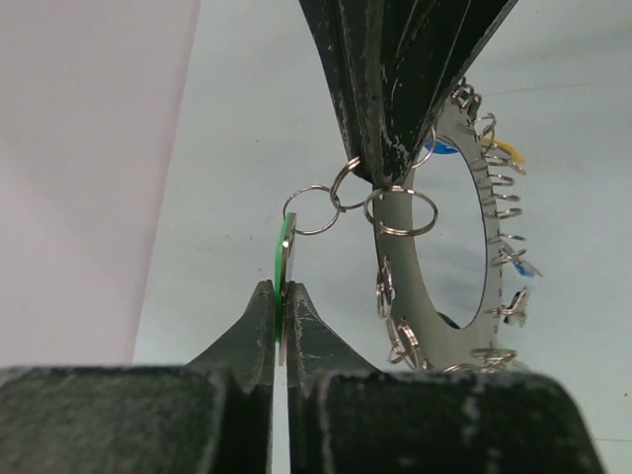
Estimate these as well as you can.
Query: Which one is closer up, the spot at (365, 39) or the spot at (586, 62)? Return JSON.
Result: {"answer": "spot at (365, 39)"}
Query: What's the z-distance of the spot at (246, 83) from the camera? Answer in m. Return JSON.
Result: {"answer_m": 0.612}
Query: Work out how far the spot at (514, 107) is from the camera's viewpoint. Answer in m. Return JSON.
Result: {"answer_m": 0.369}
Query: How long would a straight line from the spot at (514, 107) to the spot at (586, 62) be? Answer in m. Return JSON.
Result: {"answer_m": 0.056}
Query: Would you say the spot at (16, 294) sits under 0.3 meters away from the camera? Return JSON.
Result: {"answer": false}
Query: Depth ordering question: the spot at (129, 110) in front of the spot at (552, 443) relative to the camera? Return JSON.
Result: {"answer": false}
